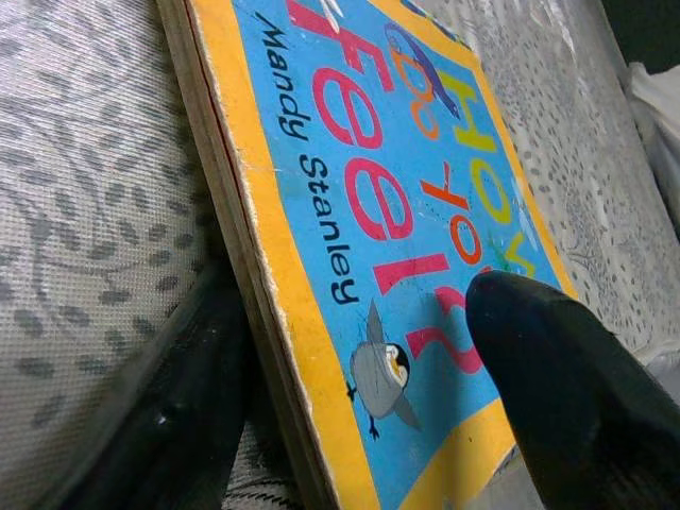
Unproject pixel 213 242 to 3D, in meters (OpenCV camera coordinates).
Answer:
(-0.027, -0.003, 0.091)

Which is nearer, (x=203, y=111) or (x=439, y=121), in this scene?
(x=203, y=111)

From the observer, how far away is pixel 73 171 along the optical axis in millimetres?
78

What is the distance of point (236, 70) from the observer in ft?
0.28

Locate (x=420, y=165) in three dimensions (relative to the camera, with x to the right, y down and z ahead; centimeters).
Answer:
(2.5, -2.8, 13.5)

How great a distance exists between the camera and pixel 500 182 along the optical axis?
0.18m

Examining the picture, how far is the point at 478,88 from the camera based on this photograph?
0.681 feet

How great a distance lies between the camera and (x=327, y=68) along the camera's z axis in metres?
0.11

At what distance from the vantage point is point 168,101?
9.4cm

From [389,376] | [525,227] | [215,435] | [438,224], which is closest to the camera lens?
[215,435]

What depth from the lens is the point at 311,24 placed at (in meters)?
0.12

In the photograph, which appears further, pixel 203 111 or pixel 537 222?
pixel 537 222

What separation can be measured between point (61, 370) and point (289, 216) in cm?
4.6

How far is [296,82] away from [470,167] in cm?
8.5

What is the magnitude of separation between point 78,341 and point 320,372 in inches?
1.61

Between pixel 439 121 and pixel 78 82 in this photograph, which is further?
pixel 439 121

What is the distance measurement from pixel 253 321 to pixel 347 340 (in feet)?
0.06

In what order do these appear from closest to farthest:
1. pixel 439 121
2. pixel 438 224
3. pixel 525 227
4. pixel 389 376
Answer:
pixel 389 376 → pixel 438 224 → pixel 439 121 → pixel 525 227

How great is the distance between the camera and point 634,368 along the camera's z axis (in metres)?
0.06

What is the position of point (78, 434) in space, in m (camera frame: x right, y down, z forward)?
(-0.042, 0.029, 0.069)

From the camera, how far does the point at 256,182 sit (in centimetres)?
8.0

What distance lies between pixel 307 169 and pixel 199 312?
0.04m
